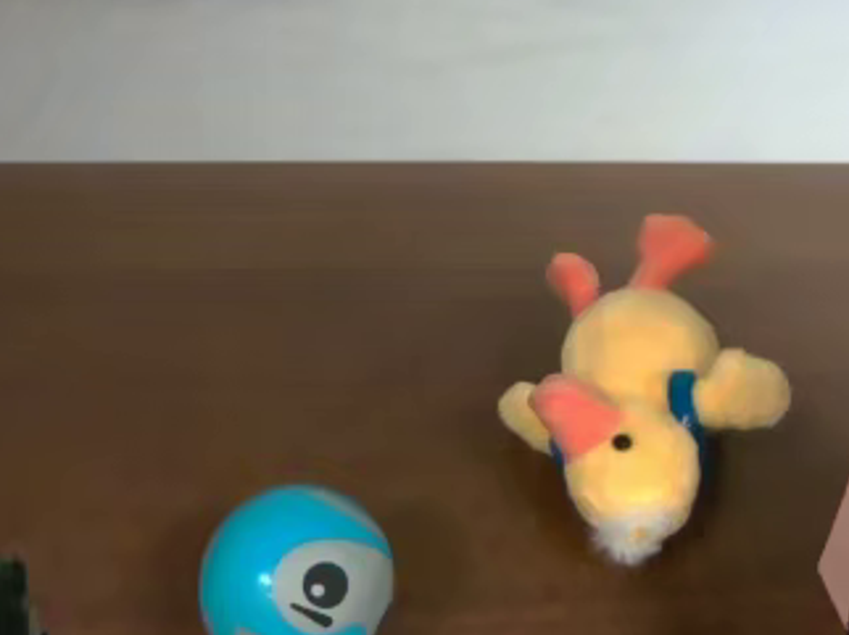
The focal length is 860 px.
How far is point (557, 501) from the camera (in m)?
0.343
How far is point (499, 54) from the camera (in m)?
0.590
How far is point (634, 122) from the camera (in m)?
0.618
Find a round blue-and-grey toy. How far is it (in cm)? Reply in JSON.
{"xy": [296, 573], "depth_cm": 24.3}
